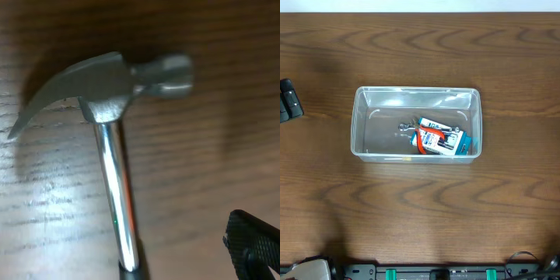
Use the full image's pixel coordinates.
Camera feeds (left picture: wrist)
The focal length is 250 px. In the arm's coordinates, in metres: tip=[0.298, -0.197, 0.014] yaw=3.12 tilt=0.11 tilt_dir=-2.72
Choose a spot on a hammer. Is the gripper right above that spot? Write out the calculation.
Hammer: at (111, 155)
Spot straight below the gripper: (100, 192)
Gap right in the image ≈ 0.005 m
Gap up in the image ≈ 0.021 m
Image right, in the arm's axes = (cos(yaw), sin(yaw)) = (cos(3.12), sin(3.12)) = (-1.000, 0.022)
Image up, in the arm's axes = (-sin(yaw), cos(yaw)) = (-0.022, -1.000)
Move = gap right × image right + gap up × image up = 0.005 × (-1.000, 0.022) + 0.021 × (-0.022, -1.000) = (-0.005, -0.021) m
Target = tip + move = (0.298, -0.197) + (-0.005, -0.021) = (0.293, -0.218) m
Distance to move = √((-0.005)² + (-0.021)²) = 0.022 m
Lined up (within 0.02 m)? 0.022 ≥ 0.02, so no
